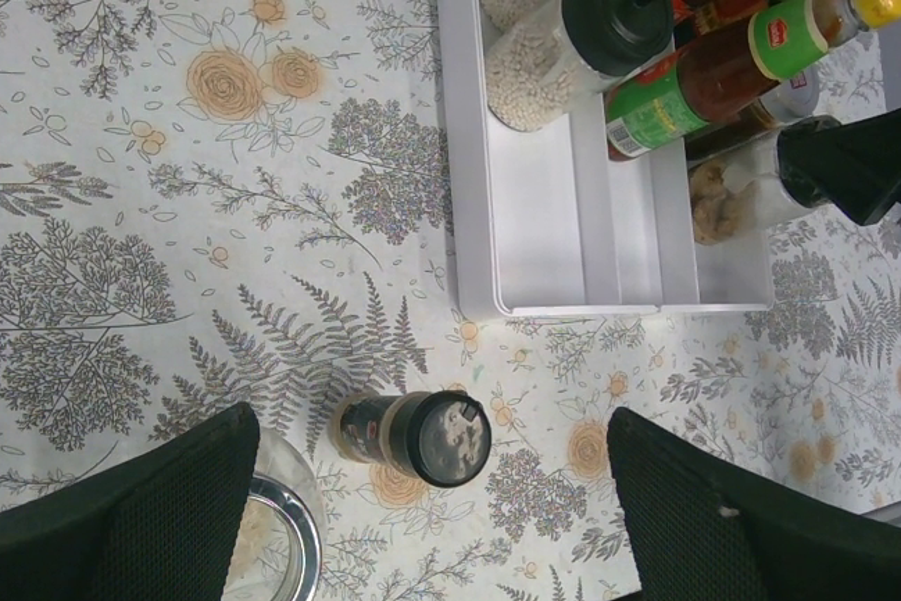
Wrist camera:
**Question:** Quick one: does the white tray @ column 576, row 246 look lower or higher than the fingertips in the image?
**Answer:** higher

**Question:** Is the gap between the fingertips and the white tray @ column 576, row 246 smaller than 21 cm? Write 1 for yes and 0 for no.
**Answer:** 0

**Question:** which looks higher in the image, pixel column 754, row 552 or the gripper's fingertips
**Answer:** the gripper's fingertips

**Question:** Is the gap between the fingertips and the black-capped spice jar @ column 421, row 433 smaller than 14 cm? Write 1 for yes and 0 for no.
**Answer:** 1

